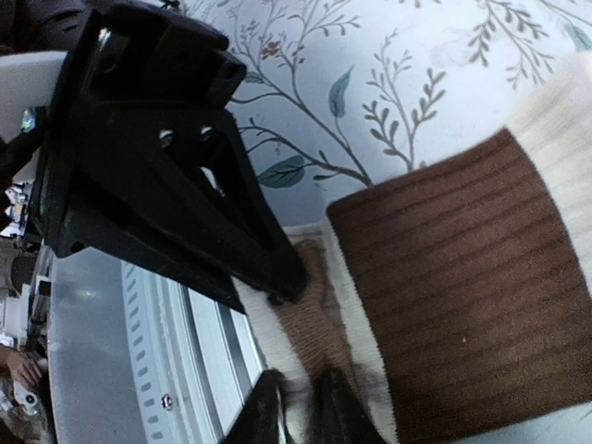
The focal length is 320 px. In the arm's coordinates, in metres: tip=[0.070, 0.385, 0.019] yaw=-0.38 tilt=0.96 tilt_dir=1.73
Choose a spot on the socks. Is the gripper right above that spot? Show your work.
Socks: pixel (472, 304)
Going straight down, the gripper lands at: (301, 381)
Gap right in the picture ≈ 0.054 m
Gap up in the picture ≈ 0.021 m
Picture right, in the arm's axes = (cos(yaw), sin(yaw)) = (cos(-0.38), sin(-0.38)) = (0.929, -0.371)
Picture up, in the arm's axes = (-sin(yaw), cos(yaw)) = (0.371, 0.929)
Move = gap right × picture right + gap up × picture up = 0.054 × (0.929, -0.371) + 0.021 × (0.371, 0.929) = (0.058, -0.001) m
Target = tip + move = (0.070, 0.385) + (0.058, -0.001) = (0.128, 0.384) m
Length of the move = √(0.058² + (-0.001)²) = 0.058 m
Lined up (within 0.02 m)? 0.058 ≥ 0.02, so no
